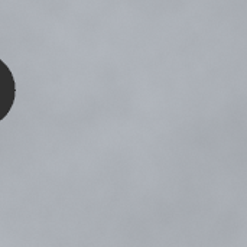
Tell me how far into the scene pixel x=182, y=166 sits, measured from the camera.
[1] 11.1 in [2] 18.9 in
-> 1
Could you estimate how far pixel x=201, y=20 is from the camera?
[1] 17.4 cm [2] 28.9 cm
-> 2
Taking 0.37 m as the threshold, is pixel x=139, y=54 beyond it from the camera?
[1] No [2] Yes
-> 1
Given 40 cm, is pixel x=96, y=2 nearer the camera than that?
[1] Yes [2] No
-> 1
